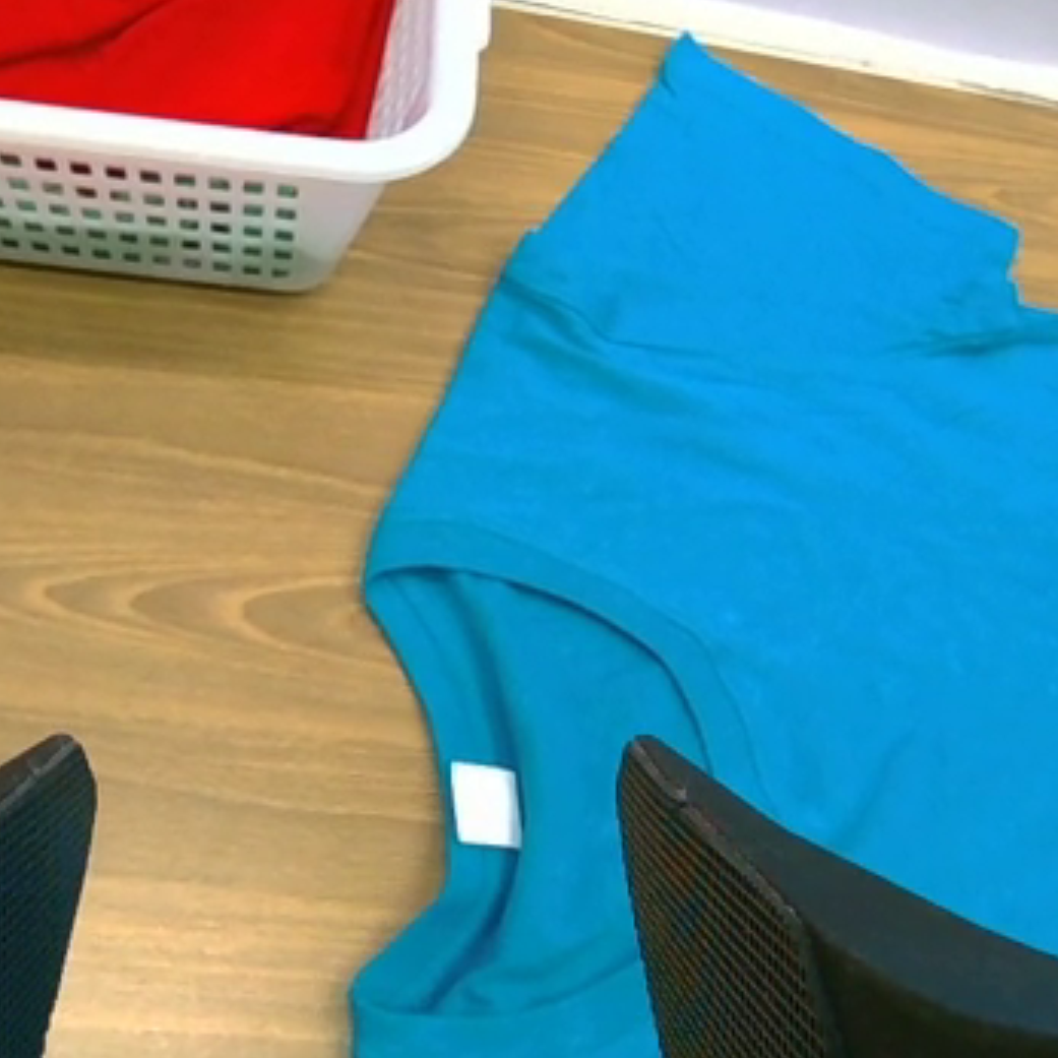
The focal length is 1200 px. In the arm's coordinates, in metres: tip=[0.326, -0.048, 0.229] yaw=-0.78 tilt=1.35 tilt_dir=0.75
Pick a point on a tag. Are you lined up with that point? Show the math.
Tag: at (483, 806)
Spot straight below the gripper: (266, 1023)
Offset right in the picture ≈ 0.063 m
Offset up in the picture ≈ 0.064 m
Picture right, in the arm's axes = (cos(yaw), sin(yaw)) = (cos(-0.78), sin(-0.78)) = (0.711, -0.703)
Picture up, in the arm's axes = (-sin(yaw), cos(yaw)) = (0.703, 0.711)
Move = offset right × picture right + offset up × picture up = 0.063 × (0.711, -0.703) + 0.064 × (0.703, 0.711) = (0.090, 0.001) m
New position = tip + move = (0.326, -0.048) + (0.090, 0.001) = (0.416, -0.047) m
Length of the move = √(0.090² + 0.001²) = 0.090 m
Lined up (within 0.02 m)? 0.090 ≥ 0.02, so no
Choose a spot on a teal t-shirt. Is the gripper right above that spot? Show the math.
Teal t-shirt: at (879, 571)
Spot straight below the gripper: (266, 1023)
Offset right in the picture ≈ 0.212 m
Offset up in the picture ≈ 0.157 m
Picture right, in the arm's axes = (cos(yaw), sin(yaw)) = (cos(-0.78), sin(-0.78)) = (0.711, -0.703)
Picture up, in the arm's axes = (-sin(yaw), cos(yaw)) = (0.703, 0.711)
Move = offset right × picture right + offset up × picture up = 0.212 × (0.711, -0.703) + 0.157 × (0.703, 0.711) = (0.261, -0.037) m
New position = tip + move = (0.326, -0.048) + (0.261, -0.037) = (0.587, -0.085) m
Length of the move = √(0.261² + (-0.037)²) = 0.264 m
Lined up (within 0.02 m)? 0.264 ≥ 0.02, so no
